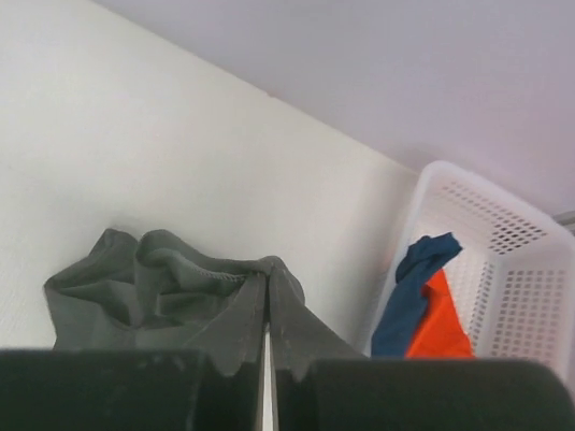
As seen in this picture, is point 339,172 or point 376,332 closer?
point 376,332

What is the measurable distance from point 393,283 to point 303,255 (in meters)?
0.135

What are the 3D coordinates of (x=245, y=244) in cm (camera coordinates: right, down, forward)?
(-5.5, 3.8, 54.4)

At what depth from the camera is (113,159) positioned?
51.8 centimetres

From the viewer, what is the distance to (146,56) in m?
0.569

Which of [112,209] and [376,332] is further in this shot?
[112,209]

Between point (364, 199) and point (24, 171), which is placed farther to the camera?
point (364, 199)

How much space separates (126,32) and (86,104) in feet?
0.399

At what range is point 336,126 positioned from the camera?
627 millimetres

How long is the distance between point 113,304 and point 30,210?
14.9cm

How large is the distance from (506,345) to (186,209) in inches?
19.05

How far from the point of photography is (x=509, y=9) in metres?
0.391

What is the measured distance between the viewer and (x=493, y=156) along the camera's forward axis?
568mm

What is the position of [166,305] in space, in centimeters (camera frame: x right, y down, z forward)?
(-14.1, 10.5, 47.6)

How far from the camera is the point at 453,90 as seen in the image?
49.6 cm

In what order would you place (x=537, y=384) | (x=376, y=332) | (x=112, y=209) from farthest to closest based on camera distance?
(x=112, y=209) > (x=376, y=332) > (x=537, y=384)

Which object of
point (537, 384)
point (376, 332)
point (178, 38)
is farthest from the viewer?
point (178, 38)

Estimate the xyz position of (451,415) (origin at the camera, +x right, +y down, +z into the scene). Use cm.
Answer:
(1.2, 1.5, 3.1)

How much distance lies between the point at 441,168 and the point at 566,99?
147mm

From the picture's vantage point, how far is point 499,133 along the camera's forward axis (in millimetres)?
530

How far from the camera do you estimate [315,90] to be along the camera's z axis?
57.7 centimetres

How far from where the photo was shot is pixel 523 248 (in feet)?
2.075

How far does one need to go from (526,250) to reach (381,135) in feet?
0.906
